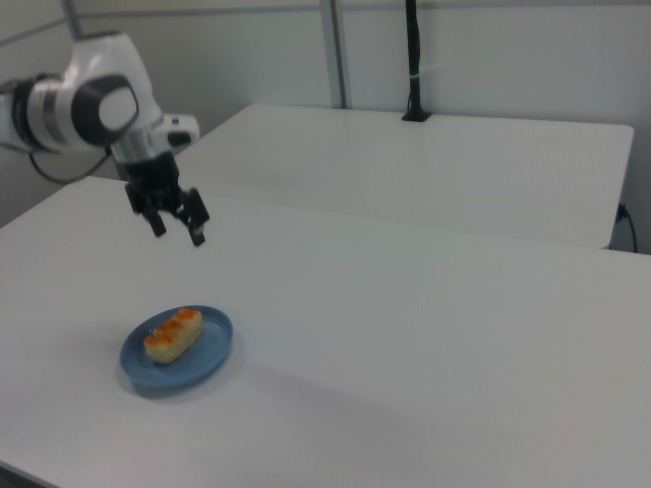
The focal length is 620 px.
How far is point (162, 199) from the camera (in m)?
0.961
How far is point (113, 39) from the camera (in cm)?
81.6
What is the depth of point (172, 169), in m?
0.943
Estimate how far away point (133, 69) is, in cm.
84.4
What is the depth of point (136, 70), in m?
0.849
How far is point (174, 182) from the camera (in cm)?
94.9
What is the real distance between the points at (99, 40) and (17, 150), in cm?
19.1
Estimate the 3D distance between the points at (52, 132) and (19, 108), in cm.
5.5
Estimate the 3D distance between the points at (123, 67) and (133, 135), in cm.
9.6
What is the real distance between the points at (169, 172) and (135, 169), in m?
0.049
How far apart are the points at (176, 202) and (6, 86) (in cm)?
27.8
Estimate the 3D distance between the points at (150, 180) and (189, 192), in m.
0.061
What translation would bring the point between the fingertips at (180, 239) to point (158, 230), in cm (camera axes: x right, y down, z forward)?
-4.1, -1.6, 1.3
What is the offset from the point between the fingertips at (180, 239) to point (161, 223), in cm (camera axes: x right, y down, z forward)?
-3.7, -2.8, 1.6
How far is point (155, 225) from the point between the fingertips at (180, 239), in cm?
5.0
